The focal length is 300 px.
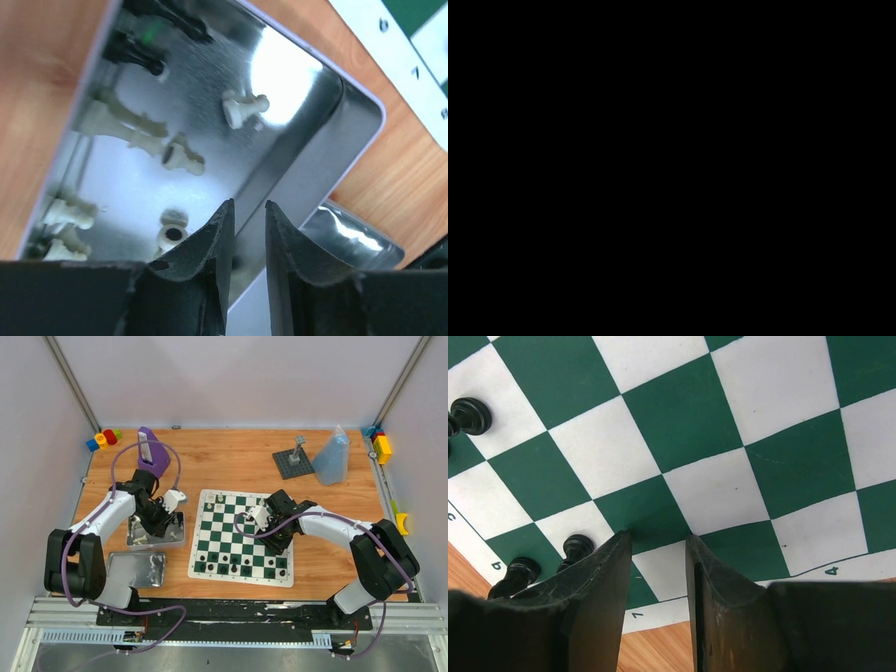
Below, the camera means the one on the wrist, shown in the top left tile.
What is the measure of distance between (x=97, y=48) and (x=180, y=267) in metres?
0.12

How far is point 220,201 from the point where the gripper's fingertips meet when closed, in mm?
55

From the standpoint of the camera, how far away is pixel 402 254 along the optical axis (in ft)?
0.75

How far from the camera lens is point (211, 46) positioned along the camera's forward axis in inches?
6.10

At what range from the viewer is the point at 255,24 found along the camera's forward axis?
0.15 metres

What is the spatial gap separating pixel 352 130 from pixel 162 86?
107 millimetres

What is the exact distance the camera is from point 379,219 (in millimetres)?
220

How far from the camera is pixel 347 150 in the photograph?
16.8 centimetres

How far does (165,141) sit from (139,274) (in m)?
0.15

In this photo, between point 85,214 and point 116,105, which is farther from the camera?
point 85,214

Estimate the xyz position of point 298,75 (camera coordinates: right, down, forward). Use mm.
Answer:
(41, -51, 164)

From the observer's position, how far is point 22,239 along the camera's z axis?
0.21m

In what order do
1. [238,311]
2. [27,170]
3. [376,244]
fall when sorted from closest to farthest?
[27,170] → [376,244] → [238,311]

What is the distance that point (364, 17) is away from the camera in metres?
0.15

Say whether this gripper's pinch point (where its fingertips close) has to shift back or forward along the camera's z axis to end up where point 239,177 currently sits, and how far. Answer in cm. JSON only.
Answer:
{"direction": "forward", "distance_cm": 4.5}

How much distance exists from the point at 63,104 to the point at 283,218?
0.13m

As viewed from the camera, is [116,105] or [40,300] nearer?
[40,300]

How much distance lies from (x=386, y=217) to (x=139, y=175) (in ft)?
0.59

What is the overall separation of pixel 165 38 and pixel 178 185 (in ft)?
0.28

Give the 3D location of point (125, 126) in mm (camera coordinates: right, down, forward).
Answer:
(-54, -23, 173)

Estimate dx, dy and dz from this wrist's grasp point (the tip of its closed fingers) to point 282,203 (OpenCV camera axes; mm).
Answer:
(26, 4, 47)

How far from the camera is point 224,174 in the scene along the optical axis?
0.19m

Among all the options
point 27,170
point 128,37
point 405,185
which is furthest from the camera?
point 405,185

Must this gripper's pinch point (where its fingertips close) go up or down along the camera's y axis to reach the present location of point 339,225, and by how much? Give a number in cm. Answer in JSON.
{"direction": "down", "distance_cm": 2.4}

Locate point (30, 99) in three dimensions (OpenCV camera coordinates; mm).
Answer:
(-99, -35, 164)

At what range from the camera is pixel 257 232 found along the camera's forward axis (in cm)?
20.6

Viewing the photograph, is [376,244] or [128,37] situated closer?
[128,37]
